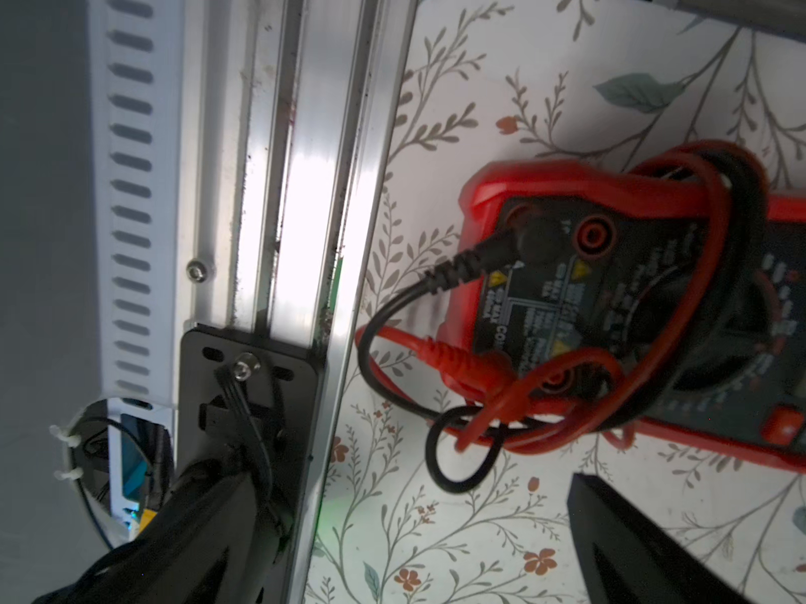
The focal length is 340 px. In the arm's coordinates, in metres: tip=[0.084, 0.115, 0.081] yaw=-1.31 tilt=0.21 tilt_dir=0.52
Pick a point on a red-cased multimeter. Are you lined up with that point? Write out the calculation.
Red-cased multimeter: at (781, 399)
Spot straight below the gripper: (413, 370)
Offset right in the picture ≈ 0.111 m
Offset up in the picture ≈ 0.021 m (measured in the arm's xy plane; from this camera angle, the point appears below the landing spot)
Picture right, in the arm's axes = (cos(yaw), sin(yaw)) = (cos(-1.31), sin(-1.31)) = (0.258, -0.966)
Picture up, in the arm's axes = (-sin(yaw), cos(yaw)) = (0.966, 0.258)
Move = offset right · picture right + offset up · picture up = 0.111 · (0.258, -0.966) + 0.021 · (0.966, 0.258) = (0.049, -0.102) m
Target = tip + move = (0.084, 0.115) + (0.049, -0.102) = (0.133, 0.013) m
Distance to move = √(0.049² + (-0.102)²) = 0.113 m
Lined up (within 0.02 m)? 0.113 ≥ 0.02, so no
